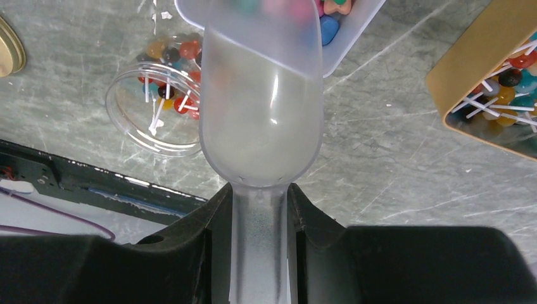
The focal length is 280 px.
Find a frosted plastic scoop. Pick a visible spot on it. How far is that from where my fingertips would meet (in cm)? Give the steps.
Where the fingertips would meet: pixel (262, 185), depth ≈ 14.9 cm
Frosted plastic scoop: pixel (261, 64), depth ≈ 12.3 cm
Ahead = object depth - fingertip depth = 12.3 - 14.9 = -2.6 cm
Right of the fingertips ≈ 0.1 cm
Down from the fingertips ≈ -5.7 cm
Total distance = √(ahead² + right² + down²) = √((-2.6)² + 0.1² + (-5.7)²) = 6.3 cm
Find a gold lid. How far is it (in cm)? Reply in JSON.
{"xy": [16, 61], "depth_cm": 25.3}
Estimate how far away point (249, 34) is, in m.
0.121
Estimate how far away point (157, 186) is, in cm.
39.9
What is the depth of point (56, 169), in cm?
39.6
